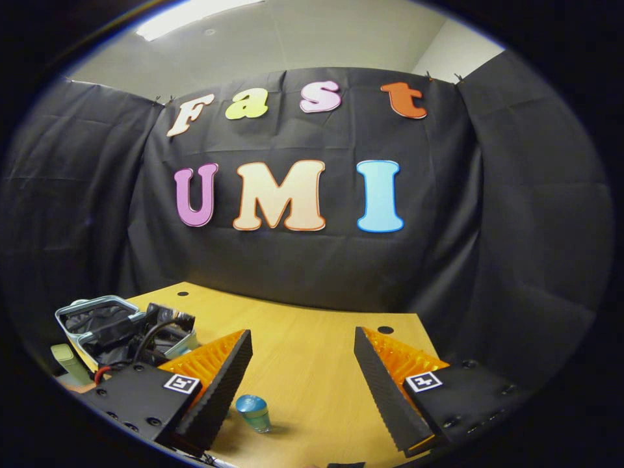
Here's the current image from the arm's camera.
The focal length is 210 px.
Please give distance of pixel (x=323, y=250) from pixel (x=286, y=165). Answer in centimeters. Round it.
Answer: 42 cm.
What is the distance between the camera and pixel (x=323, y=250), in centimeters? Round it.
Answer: 79 cm.
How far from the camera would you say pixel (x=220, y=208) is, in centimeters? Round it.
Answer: 84 cm.
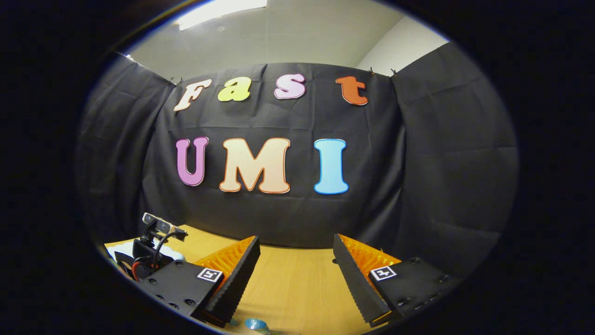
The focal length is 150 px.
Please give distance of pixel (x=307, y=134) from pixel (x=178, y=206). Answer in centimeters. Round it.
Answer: 95 cm.
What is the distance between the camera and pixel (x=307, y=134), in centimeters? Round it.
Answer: 76 cm.
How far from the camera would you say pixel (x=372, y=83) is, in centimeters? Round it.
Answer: 79 cm.
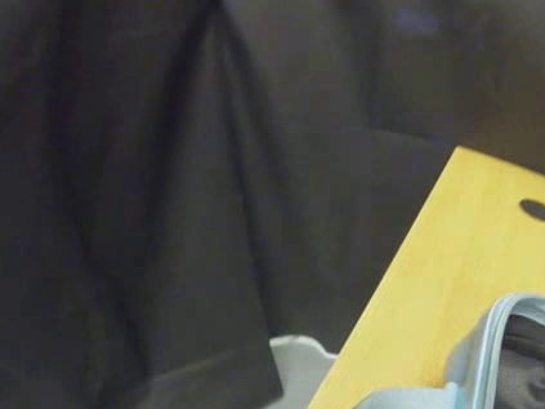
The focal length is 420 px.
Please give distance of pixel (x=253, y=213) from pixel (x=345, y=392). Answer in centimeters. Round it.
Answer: 50 cm.
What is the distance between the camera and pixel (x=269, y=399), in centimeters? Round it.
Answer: 83 cm.
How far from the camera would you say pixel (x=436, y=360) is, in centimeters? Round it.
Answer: 27 cm.
